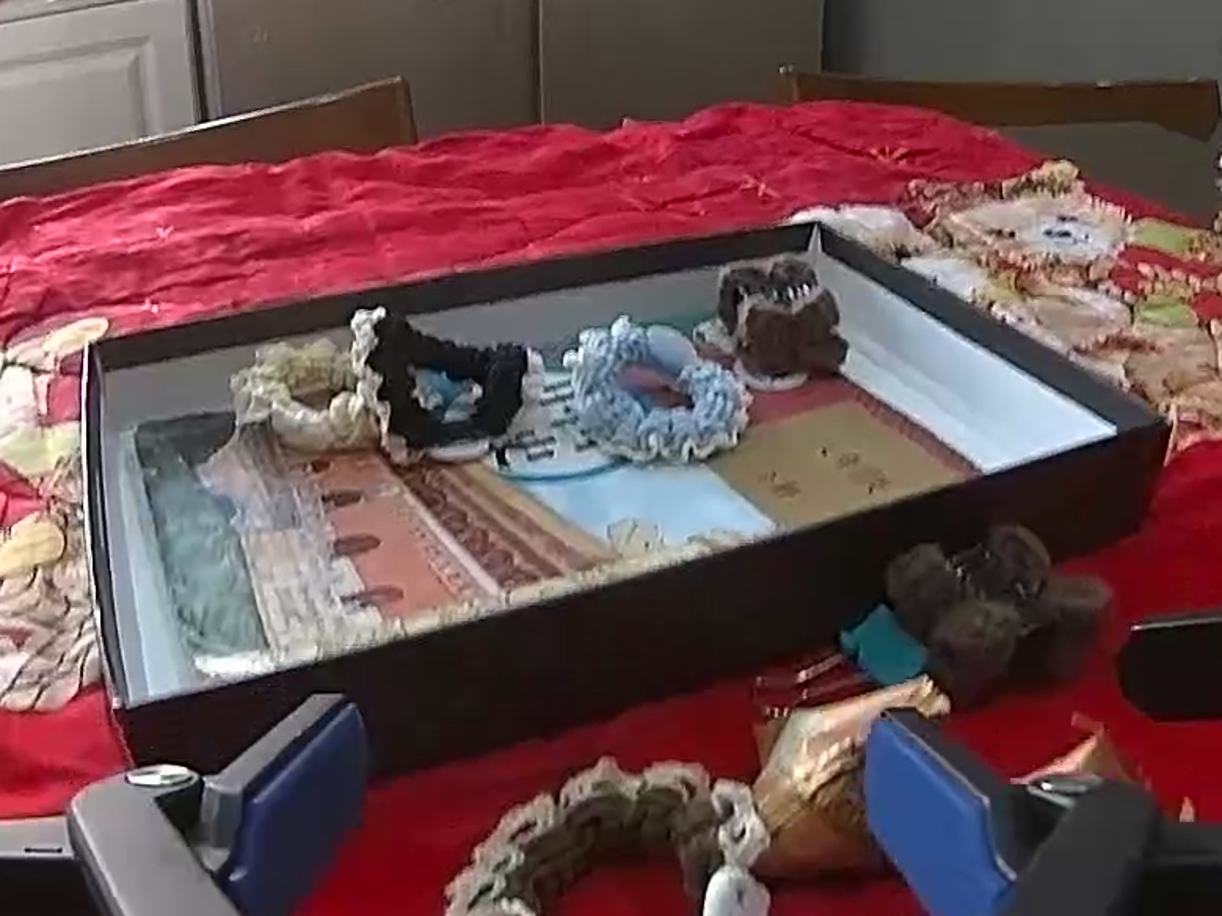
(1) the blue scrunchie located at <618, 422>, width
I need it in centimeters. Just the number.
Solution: 6.3
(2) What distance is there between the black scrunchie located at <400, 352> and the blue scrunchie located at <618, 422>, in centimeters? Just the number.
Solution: 7.7
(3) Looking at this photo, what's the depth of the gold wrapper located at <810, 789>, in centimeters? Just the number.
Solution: 23.2
